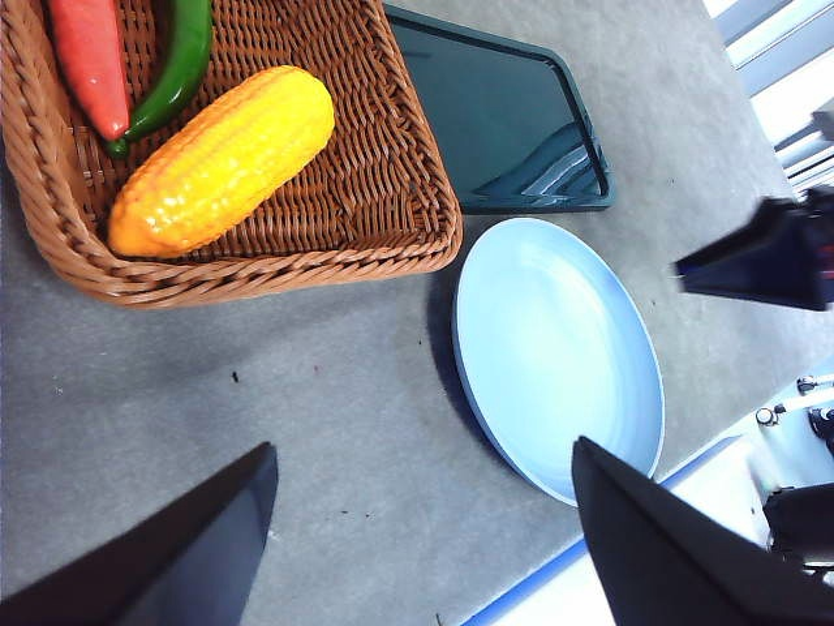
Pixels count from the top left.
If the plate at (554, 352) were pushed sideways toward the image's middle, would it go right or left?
left
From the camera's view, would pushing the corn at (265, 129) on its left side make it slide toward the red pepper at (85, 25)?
no
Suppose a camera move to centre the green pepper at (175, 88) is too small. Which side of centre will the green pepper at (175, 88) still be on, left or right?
left
